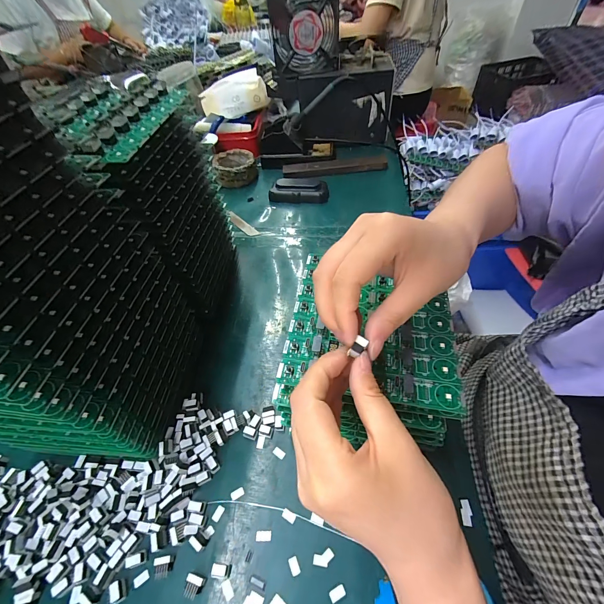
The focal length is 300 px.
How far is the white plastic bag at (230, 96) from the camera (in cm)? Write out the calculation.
Edges: (202, 109), (266, 85)
Real span ≈ 14.9 cm
Span in pixels = sqrt((266 - 202)^2 + (109 - 85)^2) = 68 px
Distance = focal length * real span / span in pixels = 300 * 14.9 / 68 = 65.7 cm
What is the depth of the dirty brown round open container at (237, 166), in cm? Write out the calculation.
Edges: (212, 169), (258, 169)
Real span ≈ 9.4 cm
Span in pixels = 258 - 212 = 46 px
Distance = focal length * real span / span in pixels = 300 * 9.4 / 46 = 61.3 cm
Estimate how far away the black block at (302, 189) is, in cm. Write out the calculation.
Edges: (269, 191), (329, 192)
Real span ≈ 11.3 cm
Span in pixels = sqrt((329 - 269)^2 + (192 - 191)^2) = 60 px
Distance = focal length * real span / span in pixels = 300 * 11.3 / 60 = 56.5 cm
